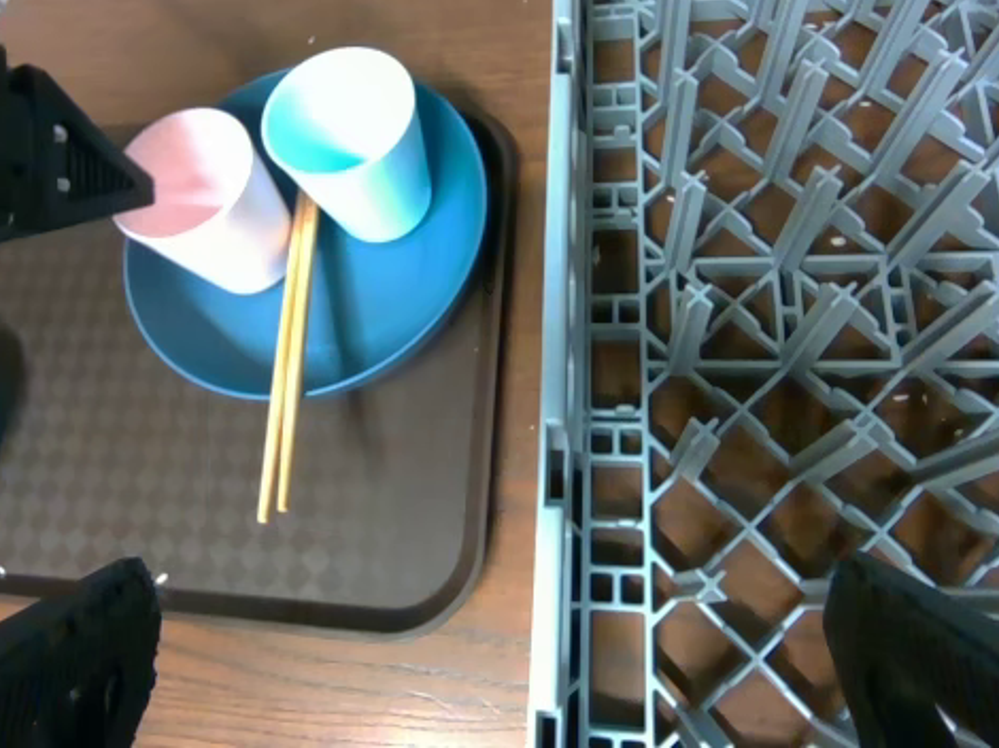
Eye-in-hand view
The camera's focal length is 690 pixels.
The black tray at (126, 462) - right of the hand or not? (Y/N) N
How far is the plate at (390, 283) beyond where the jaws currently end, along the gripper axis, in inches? That'd be 11.9 in.
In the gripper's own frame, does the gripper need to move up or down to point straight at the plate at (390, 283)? For pointing at the plate at (390, 283), the required vertical shift in the gripper's frame is down.
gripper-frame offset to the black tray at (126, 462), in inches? Move 7.8 in to the left, 5.5 in down and 10.0 in forward.
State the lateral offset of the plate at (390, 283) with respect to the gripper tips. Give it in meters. It's 0.051 m to the left.
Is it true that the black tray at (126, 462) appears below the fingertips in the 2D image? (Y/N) N.
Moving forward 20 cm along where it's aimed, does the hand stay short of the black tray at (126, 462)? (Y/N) Y
